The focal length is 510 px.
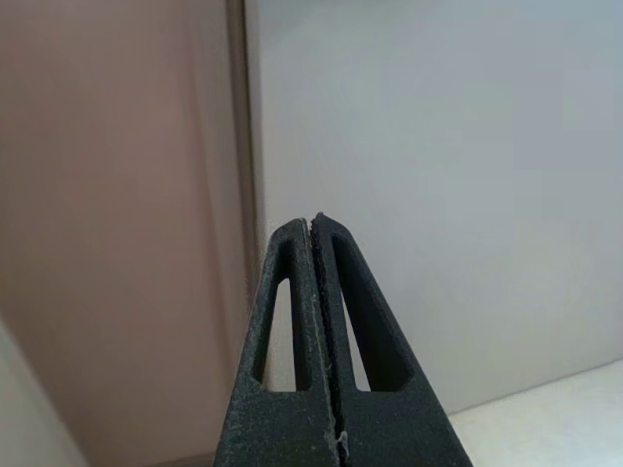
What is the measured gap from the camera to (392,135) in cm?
53.1

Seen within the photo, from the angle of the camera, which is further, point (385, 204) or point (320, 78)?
point (385, 204)

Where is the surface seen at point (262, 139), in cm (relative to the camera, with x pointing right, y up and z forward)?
(-4.8, 8.9, 48.8)

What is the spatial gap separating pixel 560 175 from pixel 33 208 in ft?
2.012

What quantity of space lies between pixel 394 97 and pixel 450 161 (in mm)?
118

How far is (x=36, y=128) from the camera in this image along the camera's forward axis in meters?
0.468

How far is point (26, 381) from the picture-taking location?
0.522 m

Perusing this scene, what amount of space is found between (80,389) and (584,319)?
2.770ft

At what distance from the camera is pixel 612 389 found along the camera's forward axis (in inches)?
41.56

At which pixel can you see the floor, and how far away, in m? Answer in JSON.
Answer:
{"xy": [584, 440], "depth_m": 0.978}

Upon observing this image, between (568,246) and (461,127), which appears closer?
(461,127)

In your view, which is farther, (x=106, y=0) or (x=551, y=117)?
(x=551, y=117)

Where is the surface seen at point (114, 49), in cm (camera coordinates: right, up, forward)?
(-17.8, 16.6, 45.2)

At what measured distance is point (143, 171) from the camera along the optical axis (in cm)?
53.3

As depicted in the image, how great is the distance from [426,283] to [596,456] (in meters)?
0.557

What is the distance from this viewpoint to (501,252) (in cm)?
71.6

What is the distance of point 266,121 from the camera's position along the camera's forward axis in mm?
477

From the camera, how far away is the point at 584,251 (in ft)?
2.559
